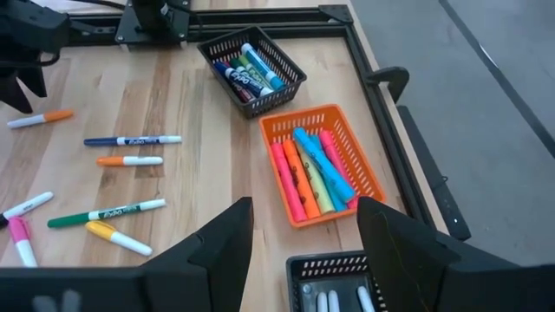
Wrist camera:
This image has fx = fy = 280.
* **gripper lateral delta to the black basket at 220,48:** 109 mm to the left.
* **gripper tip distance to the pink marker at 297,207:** 238 mm.
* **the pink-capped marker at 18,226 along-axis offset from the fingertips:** 182 mm.
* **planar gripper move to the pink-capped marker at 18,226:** 317 mm to the left and 137 mm down.
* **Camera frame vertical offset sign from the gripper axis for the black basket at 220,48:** Up.
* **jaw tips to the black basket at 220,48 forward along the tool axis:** 411 mm.
